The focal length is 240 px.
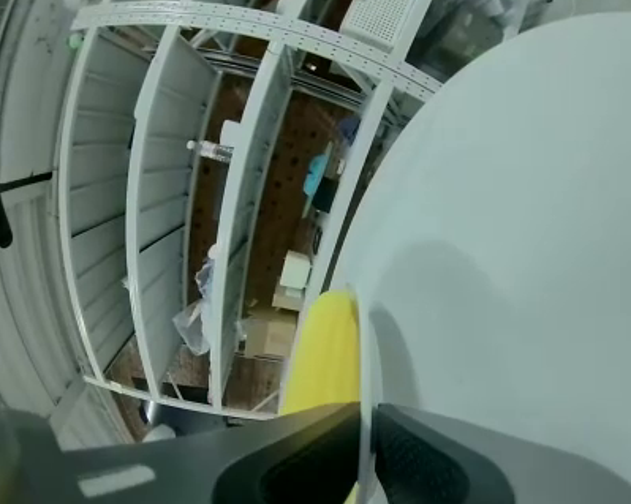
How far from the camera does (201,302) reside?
4.040 ft

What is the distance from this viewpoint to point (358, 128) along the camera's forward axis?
916 millimetres

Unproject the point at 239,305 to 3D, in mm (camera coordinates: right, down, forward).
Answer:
(-554, 373, 1711)

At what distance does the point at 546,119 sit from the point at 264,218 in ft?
5.075

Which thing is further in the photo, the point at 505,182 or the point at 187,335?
the point at 187,335

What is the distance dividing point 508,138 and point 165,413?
8.098 feet

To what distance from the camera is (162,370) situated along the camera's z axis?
135.8 centimetres

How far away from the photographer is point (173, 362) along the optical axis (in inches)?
61.25

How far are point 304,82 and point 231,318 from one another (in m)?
1.376

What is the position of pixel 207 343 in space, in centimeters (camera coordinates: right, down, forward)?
(-57.3, 45.4, 117.7)

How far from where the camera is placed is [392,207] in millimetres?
232

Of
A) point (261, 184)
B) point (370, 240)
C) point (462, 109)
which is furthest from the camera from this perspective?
point (261, 184)

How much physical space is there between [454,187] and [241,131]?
86.6 cm

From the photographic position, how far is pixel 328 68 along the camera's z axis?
3.977 ft

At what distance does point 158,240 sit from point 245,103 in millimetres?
880

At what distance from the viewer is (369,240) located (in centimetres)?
27.8

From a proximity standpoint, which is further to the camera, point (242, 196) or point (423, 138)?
point (242, 196)

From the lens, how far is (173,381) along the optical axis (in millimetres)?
1432

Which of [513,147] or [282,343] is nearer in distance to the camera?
[513,147]

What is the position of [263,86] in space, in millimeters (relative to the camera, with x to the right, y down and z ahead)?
(-199, -571, 778)

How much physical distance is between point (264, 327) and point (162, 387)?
3.168ft

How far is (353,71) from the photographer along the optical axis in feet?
2.755

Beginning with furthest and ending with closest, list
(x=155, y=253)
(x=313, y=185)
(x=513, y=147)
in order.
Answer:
1. (x=155, y=253)
2. (x=313, y=185)
3. (x=513, y=147)
